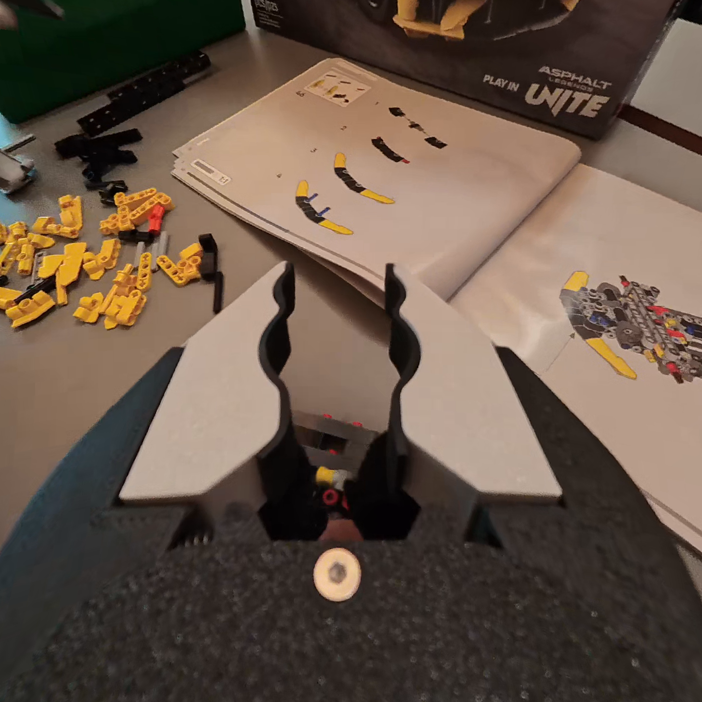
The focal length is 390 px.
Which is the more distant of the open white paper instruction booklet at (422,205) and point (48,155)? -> point (48,155)
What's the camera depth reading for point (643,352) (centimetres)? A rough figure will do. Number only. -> 21
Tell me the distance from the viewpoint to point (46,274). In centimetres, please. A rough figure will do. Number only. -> 25
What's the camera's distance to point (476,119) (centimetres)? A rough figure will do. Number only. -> 29
